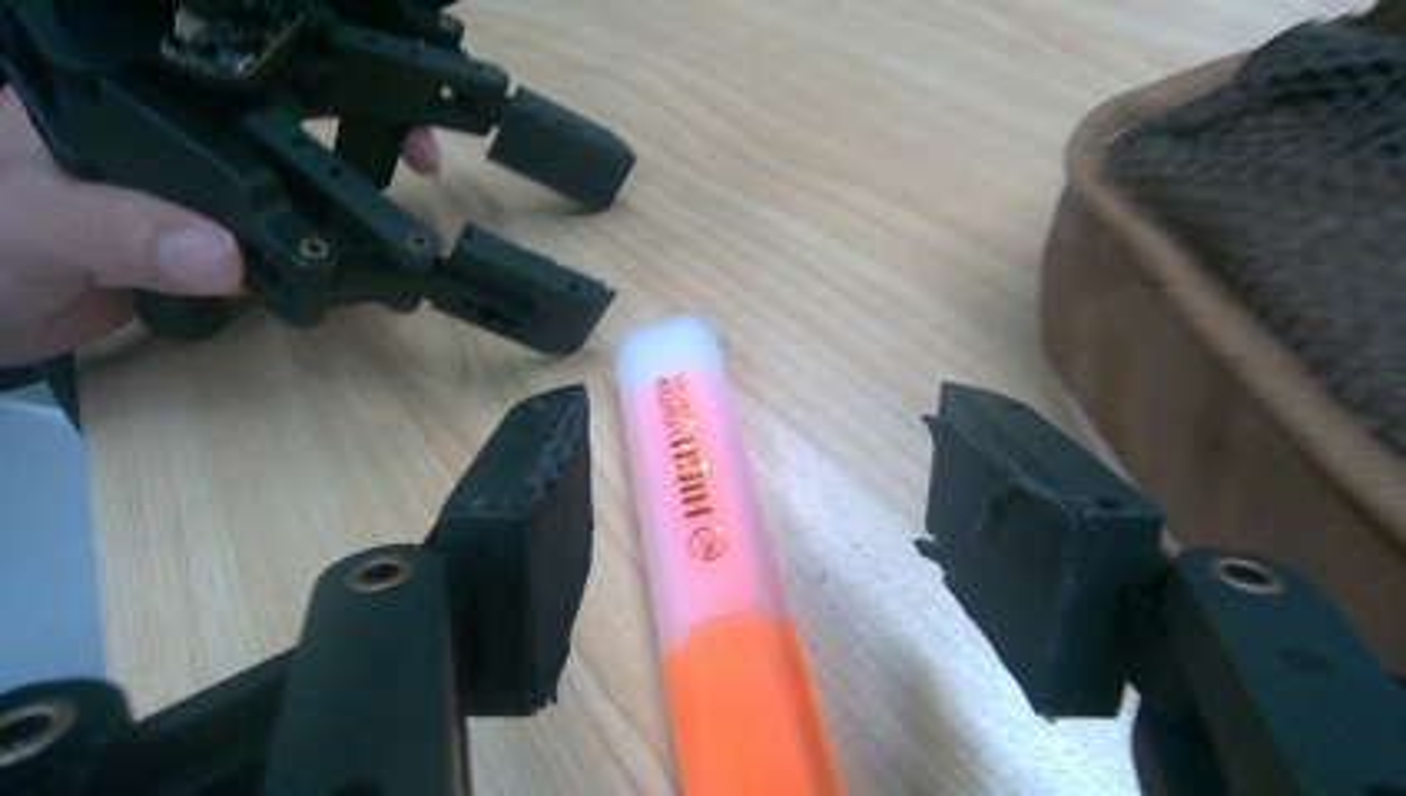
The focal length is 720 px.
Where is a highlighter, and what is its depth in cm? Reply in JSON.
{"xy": [747, 737], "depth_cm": 11.3}
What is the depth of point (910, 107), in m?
0.239
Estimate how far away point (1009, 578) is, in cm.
8.0
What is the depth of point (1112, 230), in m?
0.133
